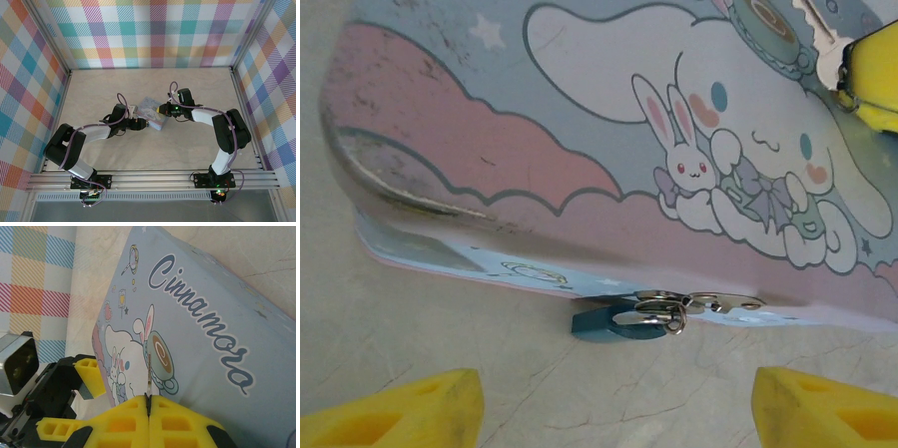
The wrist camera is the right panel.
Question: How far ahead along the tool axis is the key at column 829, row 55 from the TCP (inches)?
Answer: Approx. 2.2 in.

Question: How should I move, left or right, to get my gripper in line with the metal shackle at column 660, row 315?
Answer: Right.

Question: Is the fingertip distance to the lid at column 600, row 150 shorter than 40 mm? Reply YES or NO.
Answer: NO.

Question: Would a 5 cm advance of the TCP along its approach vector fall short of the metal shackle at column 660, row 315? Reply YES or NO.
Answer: NO.

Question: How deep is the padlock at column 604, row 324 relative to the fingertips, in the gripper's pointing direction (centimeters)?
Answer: Approx. 3.3 cm.

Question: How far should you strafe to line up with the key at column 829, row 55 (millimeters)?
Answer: Right by 61 mm.

